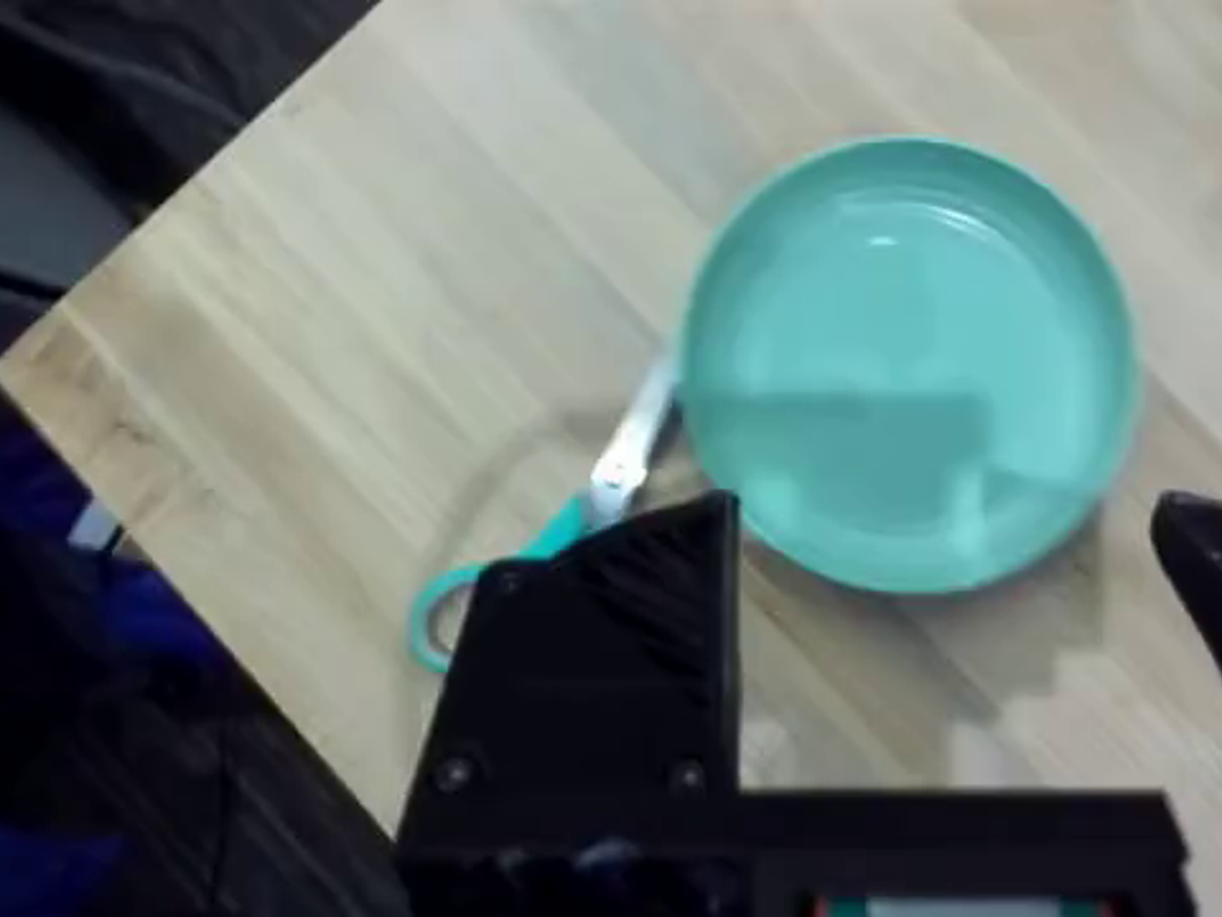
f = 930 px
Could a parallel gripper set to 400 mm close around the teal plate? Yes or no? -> yes
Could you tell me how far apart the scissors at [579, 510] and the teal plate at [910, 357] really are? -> ~152 mm
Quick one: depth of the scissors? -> ~385 mm
